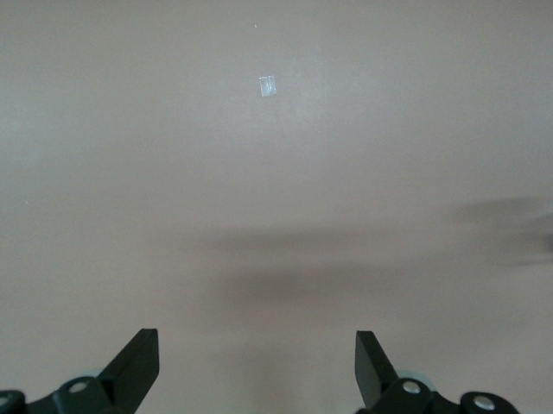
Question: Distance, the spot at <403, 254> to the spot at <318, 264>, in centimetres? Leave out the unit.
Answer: 14.8

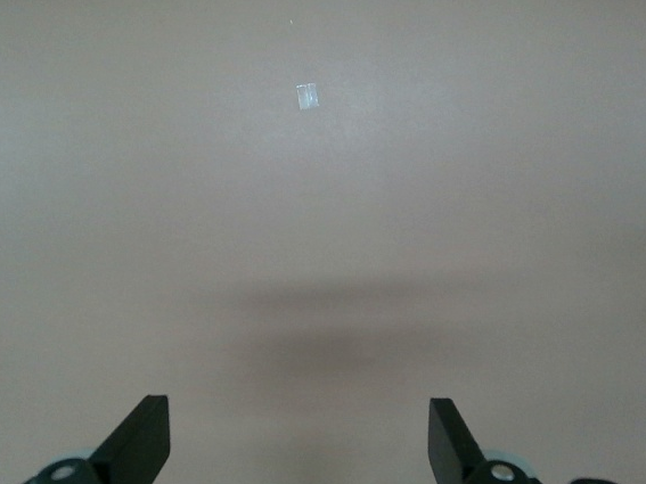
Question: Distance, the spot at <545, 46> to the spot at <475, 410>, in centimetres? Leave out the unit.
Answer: 48.2

